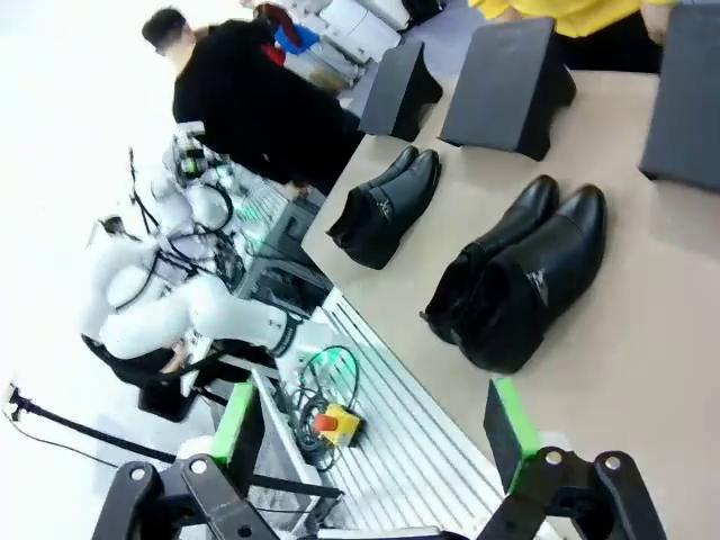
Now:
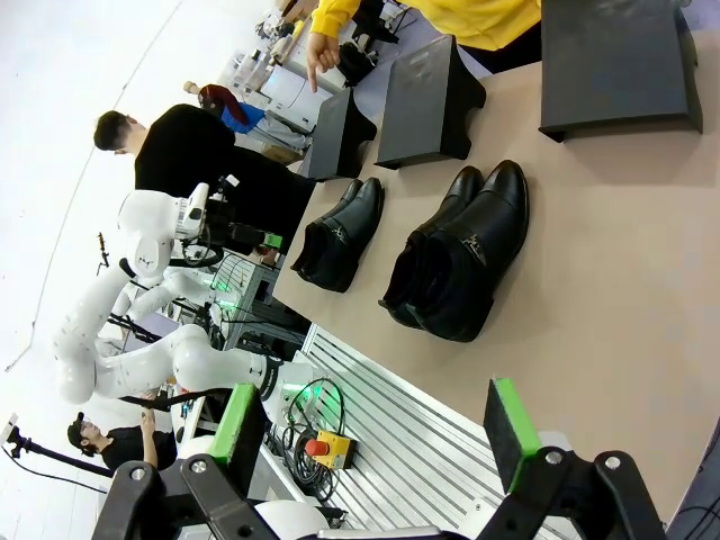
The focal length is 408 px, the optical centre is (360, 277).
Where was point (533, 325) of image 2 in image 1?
[579, 383]
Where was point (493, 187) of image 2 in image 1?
[570, 213]
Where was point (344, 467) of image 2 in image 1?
[349, 445]
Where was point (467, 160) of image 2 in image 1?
[543, 163]
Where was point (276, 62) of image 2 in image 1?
out of view
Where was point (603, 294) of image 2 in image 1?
[660, 376]
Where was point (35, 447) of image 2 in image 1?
[36, 409]
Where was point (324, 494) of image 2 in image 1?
[324, 465]
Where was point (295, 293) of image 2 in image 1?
[325, 251]
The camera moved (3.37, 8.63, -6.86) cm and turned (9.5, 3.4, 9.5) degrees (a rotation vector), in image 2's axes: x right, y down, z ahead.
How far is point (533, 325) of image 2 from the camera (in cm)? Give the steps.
Same point in image 1: (579, 383)
Lens distortion: too large to triangulate
Depth by eye: about 46.4 cm
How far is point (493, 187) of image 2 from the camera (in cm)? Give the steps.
Same point in image 1: (570, 213)
Lens distortion: too large to triangulate
Depth by eye: about 54.0 cm
